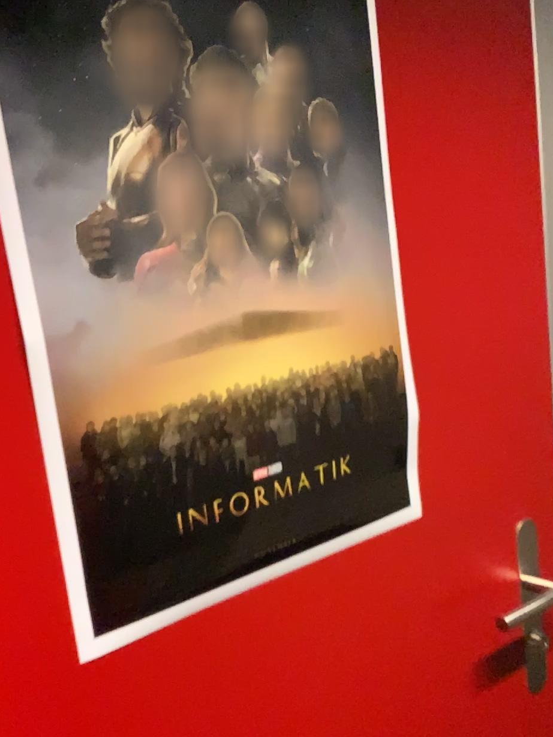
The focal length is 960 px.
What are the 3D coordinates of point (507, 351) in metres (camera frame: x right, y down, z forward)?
(0.28, -0.02, 1.16)

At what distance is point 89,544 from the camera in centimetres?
78

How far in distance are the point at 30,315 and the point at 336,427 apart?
35cm

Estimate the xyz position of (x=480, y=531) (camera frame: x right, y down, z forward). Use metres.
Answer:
(0.24, 0.19, 1.13)

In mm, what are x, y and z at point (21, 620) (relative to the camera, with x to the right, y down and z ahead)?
(-205, 203, 764)

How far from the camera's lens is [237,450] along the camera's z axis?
89cm

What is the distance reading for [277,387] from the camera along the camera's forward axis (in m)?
0.91

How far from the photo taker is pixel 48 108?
29.6 inches

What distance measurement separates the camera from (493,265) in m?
1.13

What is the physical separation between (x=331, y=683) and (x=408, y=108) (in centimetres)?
61

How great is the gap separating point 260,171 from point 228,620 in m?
0.42

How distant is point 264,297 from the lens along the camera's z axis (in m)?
0.90

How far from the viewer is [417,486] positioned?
106 cm

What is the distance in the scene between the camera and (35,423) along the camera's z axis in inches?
30.0

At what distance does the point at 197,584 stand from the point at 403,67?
1.86 ft

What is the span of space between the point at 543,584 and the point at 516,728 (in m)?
0.21

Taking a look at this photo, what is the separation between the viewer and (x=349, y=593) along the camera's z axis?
1003 mm
